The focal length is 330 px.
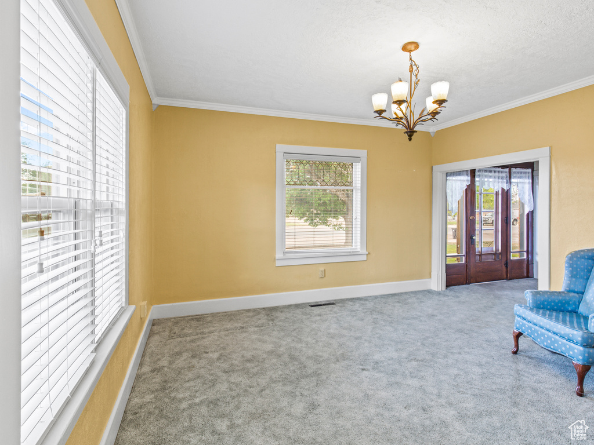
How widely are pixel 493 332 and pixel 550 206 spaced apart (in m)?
1.53

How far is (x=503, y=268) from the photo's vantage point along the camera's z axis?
6090 mm

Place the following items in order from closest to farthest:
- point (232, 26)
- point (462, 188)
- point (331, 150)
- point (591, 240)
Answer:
point (232, 26)
point (591, 240)
point (331, 150)
point (462, 188)

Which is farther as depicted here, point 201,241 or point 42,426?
point 201,241

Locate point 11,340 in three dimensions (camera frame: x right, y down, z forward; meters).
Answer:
(-0.67, 0.28, 0.77)

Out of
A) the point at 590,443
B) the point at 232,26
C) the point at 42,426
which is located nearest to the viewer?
the point at 42,426

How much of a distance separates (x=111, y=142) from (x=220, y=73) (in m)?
1.58

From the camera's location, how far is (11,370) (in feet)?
2.52

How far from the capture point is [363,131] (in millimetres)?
4902

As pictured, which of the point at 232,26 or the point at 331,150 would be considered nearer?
the point at 232,26

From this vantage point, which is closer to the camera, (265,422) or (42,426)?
(42,426)

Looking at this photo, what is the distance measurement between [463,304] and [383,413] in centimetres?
298

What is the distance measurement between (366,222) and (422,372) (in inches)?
102

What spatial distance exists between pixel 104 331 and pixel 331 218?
3.42 metres

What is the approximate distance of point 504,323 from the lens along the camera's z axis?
149 inches

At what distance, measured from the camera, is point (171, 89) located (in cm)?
362

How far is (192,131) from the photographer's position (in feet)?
13.3

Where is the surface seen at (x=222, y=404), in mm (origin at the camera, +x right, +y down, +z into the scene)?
(-500, 1219, 2193)

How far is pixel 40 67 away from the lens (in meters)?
1.03

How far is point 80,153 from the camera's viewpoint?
142 centimetres

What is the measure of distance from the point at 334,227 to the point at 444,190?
196 cm

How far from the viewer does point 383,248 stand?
5.05 metres

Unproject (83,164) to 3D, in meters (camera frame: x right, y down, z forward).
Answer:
(-0.97, -0.27, 1.49)
